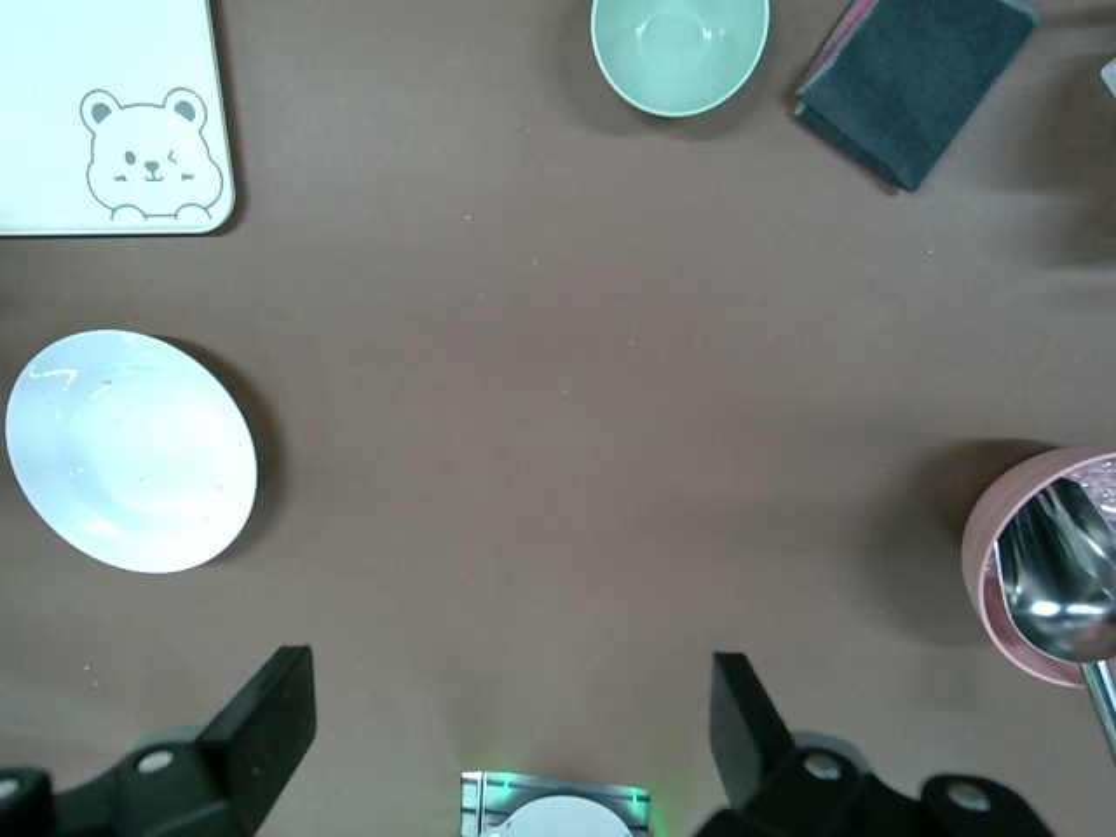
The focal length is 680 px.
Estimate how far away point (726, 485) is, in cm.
59.9
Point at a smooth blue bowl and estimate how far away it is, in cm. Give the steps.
Position in the image: (675, 56)
Endpoints: (597, 58), (759, 58)
Apparent span = 759 − 597 = 162 px
Real span ≈ 11.4 cm
Depth = focal length × real span / apparent span = 680 × 11.4 / 162 = 47.9 cm
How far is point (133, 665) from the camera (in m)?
0.692
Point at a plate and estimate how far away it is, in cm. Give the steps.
Position in the image: (129, 443)
Endpoints: (23, 370), (238, 531)
Apparent span = √((238 − 23)² + (531 − 370)²) = 269 px
Real span ≈ 22.6 cm
Depth = focal length × real span / apparent span = 680 × 22.6 / 269 = 57.1 cm
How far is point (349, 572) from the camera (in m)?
0.646
